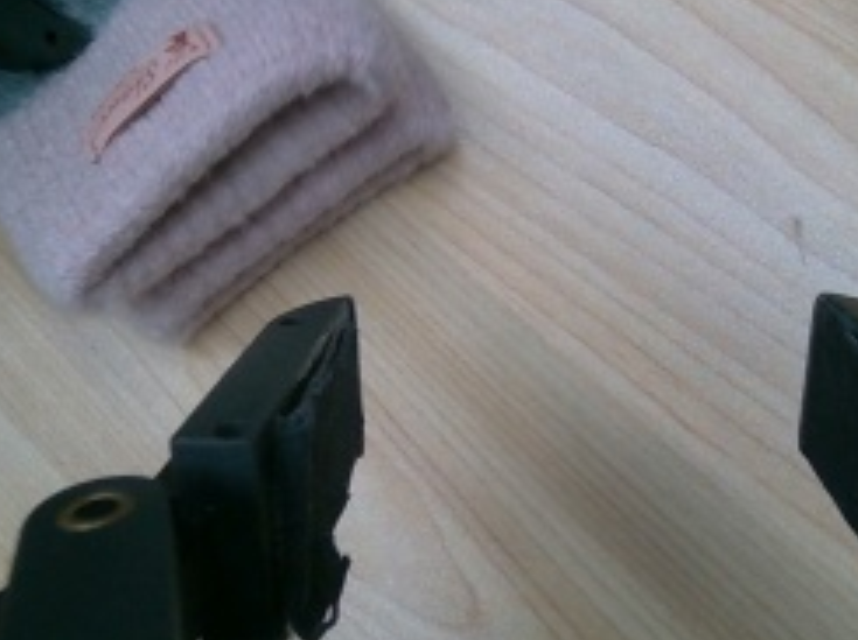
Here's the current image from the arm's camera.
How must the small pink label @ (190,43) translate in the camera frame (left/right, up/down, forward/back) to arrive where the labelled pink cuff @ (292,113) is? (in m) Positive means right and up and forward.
(0.020, -0.013, 0.002)

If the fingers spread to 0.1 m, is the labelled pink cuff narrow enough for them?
yes

